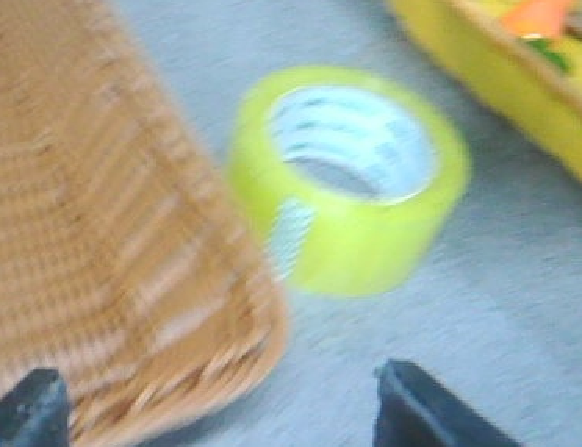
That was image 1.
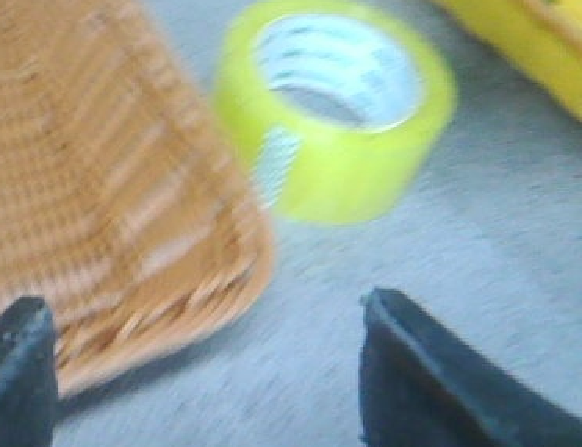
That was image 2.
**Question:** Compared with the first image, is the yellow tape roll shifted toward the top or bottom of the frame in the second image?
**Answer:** top

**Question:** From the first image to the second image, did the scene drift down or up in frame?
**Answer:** up

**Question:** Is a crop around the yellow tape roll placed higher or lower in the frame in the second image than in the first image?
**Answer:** higher

